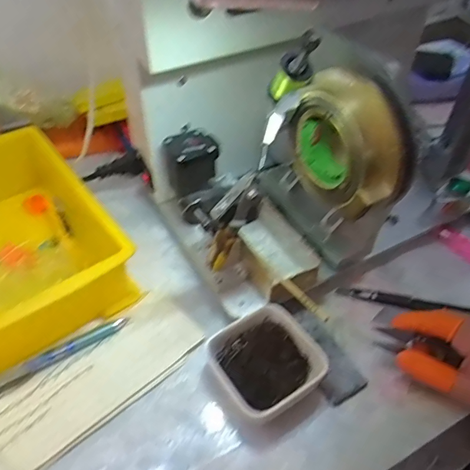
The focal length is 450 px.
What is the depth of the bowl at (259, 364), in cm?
37.4
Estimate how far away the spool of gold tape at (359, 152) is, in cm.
35.4
